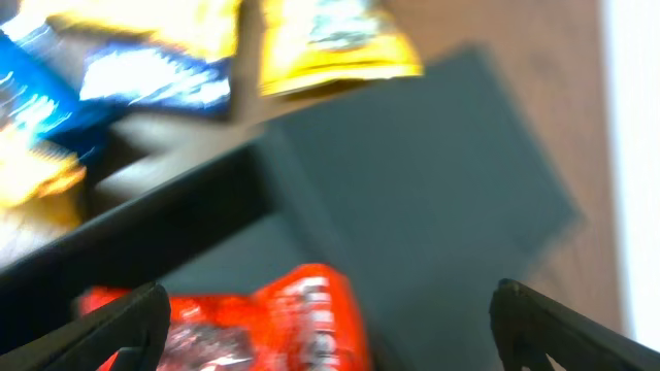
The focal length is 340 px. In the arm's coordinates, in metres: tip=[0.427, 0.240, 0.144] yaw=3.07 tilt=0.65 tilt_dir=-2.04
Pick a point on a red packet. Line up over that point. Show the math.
Red packet: pixel (279, 322)
Where the gripper would land: (267, 266)
Gap right in the image ~ 0.003 m
Gap up in the image ~ -0.028 m
Image right, in the arm's axes = (cos(yaw), sin(yaw)) = (cos(3.07), sin(3.07)) = (-0.997, 0.072)
Image up, in the arm's axes = (-sin(yaw), cos(yaw)) = (-0.072, -0.997)
Move = gap right * image right + gap up * image up = 0.003 * (-0.997, 0.072) + (-0.028) * (-0.072, -0.997) = (-0.001, 0.028) m
Target = tip + move = (0.427, 0.240) + (-0.001, 0.028) = (0.426, 0.268) m
Distance to move = sqrt((-0.001)**2 + 0.028**2) = 0.028 m
Lined up to begin with (within 0.02 m)? 0.028 >= 0.02, so no
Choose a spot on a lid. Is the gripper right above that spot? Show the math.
Lid: pixel (438, 170)
Where the gripper would land: (267, 266)
Gap right in the image ~ 0.139 m
Gap up in the image ~ 0.077 m
Image right, in the arm's axes = (cos(yaw), sin(yaw)) = (cos(3.07), sin(3.07)) = (-0.997, 0.072)
Image up, in the arm's axes = (-sin(yaw), cos(yaw)) = (-0.072, -0.997)
Move = gap right * image right + gap up * image up = 0.139 * (-0.997, 0.072) + 0.077 * (-0.072, -0.997) = (-0.144, -0.067) m
Target = tip + move = (0.427, 0.240) + (-0.144, -0.067) = (0.283, 0.173) m
Distance to move = sqrt((-0.144)**2 + (-0.067)**2) = 0.159 m
Lined up (within 0.02 m)? 0.159 >= 0.02, so no
